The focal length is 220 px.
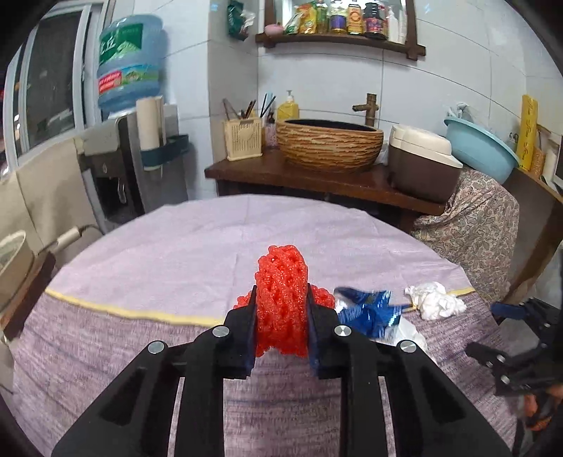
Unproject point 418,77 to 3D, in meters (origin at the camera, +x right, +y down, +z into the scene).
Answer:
(0.600, -0.697, 0.609)

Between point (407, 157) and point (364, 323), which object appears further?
point (407, 157)

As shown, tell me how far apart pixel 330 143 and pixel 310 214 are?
10.62 inches

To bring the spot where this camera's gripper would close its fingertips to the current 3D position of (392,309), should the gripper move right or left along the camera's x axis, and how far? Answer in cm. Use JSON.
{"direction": "right", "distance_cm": 10.3}

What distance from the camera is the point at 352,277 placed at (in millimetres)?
284

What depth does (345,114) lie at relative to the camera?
836 millimetres

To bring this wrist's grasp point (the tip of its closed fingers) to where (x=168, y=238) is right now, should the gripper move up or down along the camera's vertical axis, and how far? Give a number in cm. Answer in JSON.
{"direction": "up", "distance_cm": 3.0}

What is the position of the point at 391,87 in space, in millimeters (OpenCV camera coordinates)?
(476, -650, 691)

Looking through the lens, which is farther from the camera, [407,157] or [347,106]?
[347,106]

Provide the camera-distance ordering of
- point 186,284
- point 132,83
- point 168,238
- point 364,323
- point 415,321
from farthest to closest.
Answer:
point 132,83 → point 168,238 → point 186,284 → point 415,321 → point 364,323

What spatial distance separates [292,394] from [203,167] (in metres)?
0.792

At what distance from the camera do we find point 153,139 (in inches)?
20.38

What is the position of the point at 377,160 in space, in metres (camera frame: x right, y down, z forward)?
(0.366, -0.293, 0.740)

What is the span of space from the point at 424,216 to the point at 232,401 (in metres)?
0.645

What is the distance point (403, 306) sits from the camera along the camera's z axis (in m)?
0.239

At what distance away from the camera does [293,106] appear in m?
0.834

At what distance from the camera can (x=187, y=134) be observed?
0.700m

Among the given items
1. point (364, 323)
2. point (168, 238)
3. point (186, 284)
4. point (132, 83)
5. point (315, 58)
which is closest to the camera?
point (364, 323)

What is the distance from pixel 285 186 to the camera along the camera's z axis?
64.4 cm

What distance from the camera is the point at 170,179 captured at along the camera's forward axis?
71.5 centimetres

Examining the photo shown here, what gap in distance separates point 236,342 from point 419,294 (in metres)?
0.263

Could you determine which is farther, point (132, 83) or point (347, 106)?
point (347, 106)

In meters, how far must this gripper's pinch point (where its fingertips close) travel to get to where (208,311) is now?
0.144

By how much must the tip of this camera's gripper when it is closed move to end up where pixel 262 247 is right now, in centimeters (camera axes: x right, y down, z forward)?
(-3.0, -1.7, 20.0)

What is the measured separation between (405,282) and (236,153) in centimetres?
70.6

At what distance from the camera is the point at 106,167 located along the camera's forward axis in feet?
1.777

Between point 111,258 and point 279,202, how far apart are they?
350 millimetres
